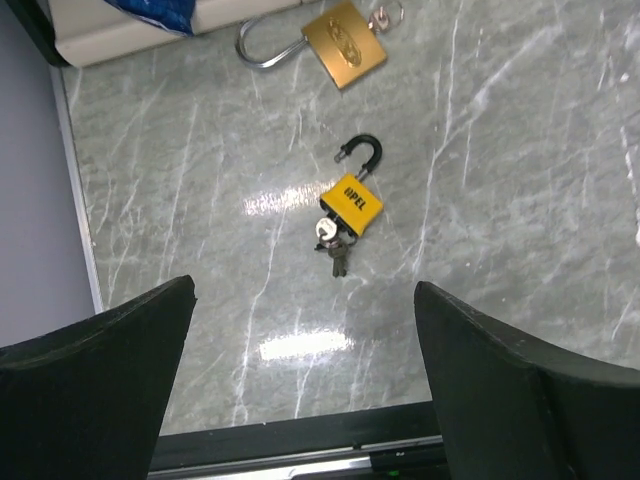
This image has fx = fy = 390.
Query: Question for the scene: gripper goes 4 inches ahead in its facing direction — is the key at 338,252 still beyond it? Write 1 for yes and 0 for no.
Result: 1
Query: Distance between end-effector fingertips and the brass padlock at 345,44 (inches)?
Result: 10.9
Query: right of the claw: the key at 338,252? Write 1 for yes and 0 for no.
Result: 1
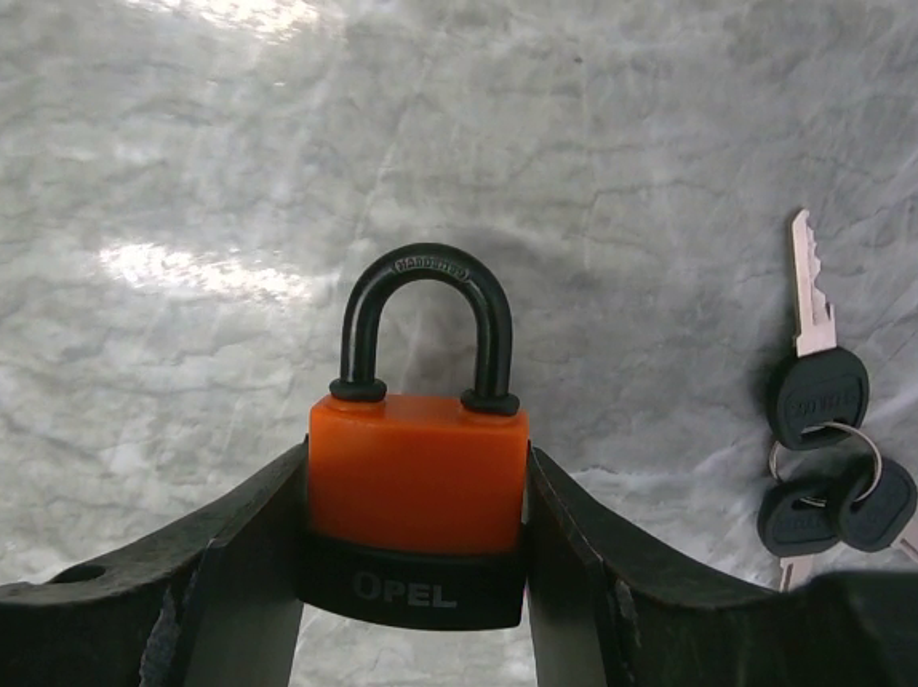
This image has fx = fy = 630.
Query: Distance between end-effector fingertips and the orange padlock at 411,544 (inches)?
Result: 1.1
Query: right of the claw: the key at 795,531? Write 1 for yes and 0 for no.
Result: 1
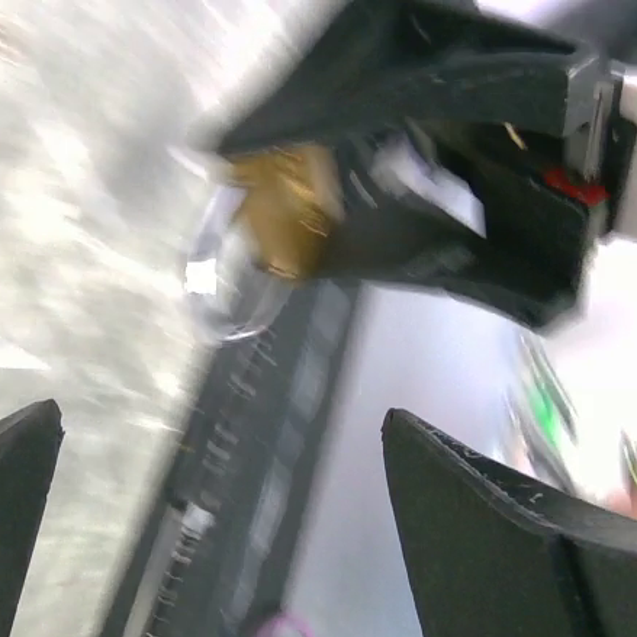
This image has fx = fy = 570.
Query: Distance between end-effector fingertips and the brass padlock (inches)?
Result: 4.4
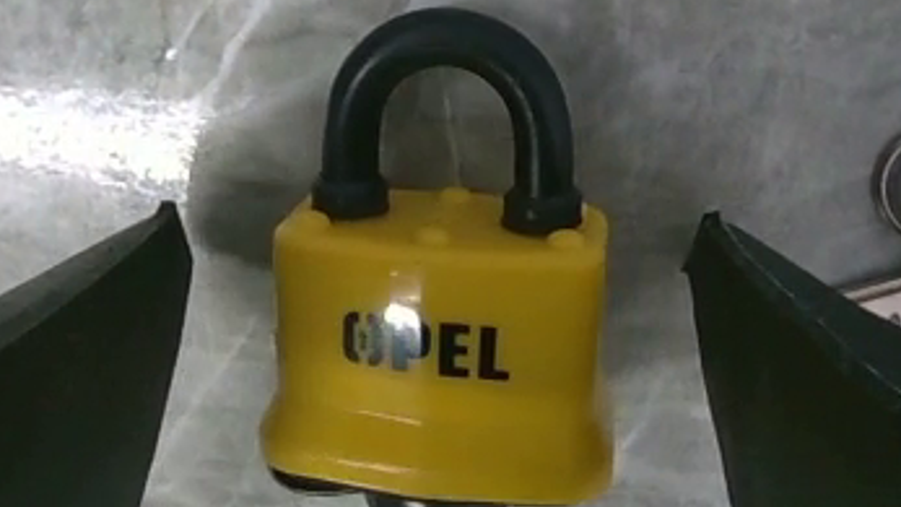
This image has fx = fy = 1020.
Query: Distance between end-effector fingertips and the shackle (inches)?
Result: 1.3
